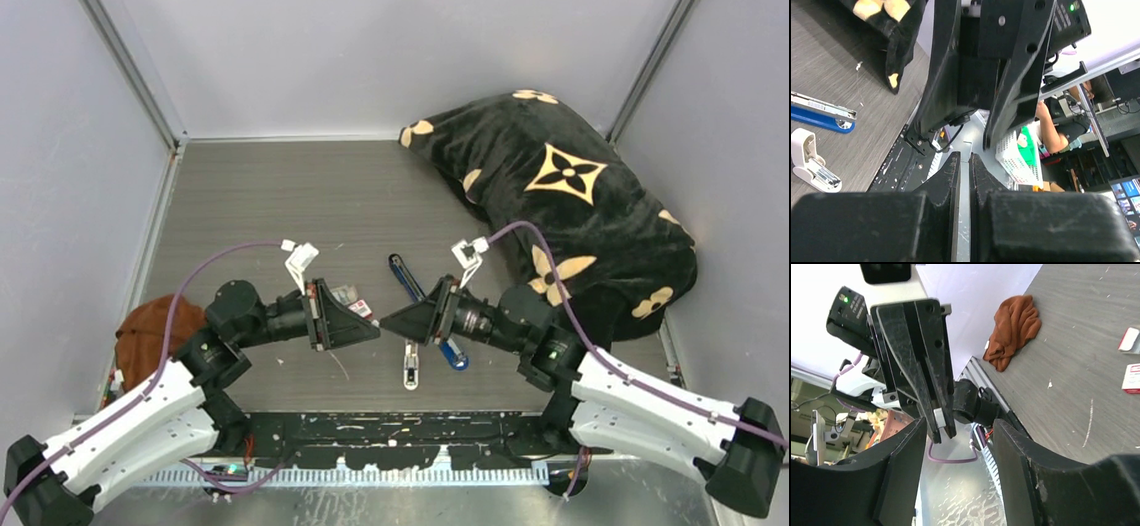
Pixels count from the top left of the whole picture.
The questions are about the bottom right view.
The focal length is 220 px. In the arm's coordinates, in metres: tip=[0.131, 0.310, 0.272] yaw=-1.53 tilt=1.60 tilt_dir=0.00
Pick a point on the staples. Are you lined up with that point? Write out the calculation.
Staples: pixel (937, 418)
Going straight down, the gripper lands at: (1134, 494)
Gap right in the image ~ -0.018 m
Gap up in the image ~ 0.011 m
Image right, in the arm's axes = (cos(yaw), sin(yaw)) = (cos(-1.53), sin(-1.53)) = (0.041, -0.999)
Image up, in the arm's axes = (-sin(yaw), cos(yaw)) = (0.999, 0.041)
Move = gap right * image right + gap up * image up = -0.018 * (0.041, -0.999) + 0.011 * (0.999, 0.041) = (0.010, 0.018) m
Goal = tip + move = (0.131, 0.310) + (0.010, 0.018) = (0.141, 0.328) m
Distance to move = sqrt(0.010**2 + 0.018**2) = 0.021 m
Lined up (within 0.02 m)? 0.021 >= 0.02, so no
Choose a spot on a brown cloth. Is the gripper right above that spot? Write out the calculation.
Brown cloth: pixel (1014, 329)
Going straight down, the gripper lands at: (1134, 494)
Gap right in the image ~ -0.052 m
Gap up in the image ~ 0.392 m
Image right, in the arm's axes = (cos(yaw), sin(yaw)) = (cos(-1.53), sin(-1.53)) = (0.041, -0.999)
Image up, in the arm's axes = (-sin(yaw), cos(yaw)) = (0.999, 0.041)
Move = gap right * image right + gap up * image up = -0.052 * (0.041, -0.999) + 0.392 * (0.999, 0.041) = (0.389, 0.068) m
Goal = tip + move = (0.131, 0.310) + (0.389, 0.068) = (0.520, 0.378) m
Distance to move = sqrt(0.389**2 + 0.068**2) = 0.395 m
Lined up (within 0.02 m)? 0.395 >= 0.02, so no
